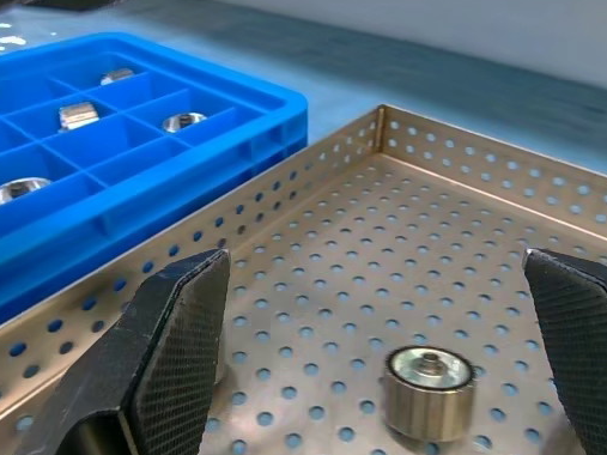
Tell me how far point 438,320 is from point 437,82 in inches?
12.70

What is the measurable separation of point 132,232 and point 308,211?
112 mm

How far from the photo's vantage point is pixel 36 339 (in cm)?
19.4

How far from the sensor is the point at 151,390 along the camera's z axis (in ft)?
0.207

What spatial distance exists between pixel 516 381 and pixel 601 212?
139 mm

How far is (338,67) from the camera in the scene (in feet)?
1.665

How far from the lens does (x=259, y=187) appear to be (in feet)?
0.883

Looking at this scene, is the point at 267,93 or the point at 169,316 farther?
the point at 267,93

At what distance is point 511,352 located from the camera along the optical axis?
0.217 meters

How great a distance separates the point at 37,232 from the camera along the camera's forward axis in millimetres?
203

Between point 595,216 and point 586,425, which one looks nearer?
point 586,425

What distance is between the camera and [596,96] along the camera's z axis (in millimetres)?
459

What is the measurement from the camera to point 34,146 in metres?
0.296

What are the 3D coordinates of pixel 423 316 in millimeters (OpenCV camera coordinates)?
(60, 45, 235)

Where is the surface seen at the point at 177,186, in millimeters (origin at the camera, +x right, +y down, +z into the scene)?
(-66, -22, 250)

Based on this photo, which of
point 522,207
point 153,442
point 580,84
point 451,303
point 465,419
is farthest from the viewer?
point 580,84

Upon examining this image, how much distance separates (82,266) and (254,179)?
97 millimetres

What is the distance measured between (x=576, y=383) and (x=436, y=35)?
55.0 centimetres

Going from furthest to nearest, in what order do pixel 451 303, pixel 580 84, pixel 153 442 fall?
1. pixel 580 84
2. pixel 451 303
3. pixel 153 442

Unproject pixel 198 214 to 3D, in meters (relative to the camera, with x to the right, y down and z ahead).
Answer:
(-0.053, -0.006, 0.239)

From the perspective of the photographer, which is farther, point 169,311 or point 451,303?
point 451,303

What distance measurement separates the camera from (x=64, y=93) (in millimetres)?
392

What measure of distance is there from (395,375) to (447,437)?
29 millimetres
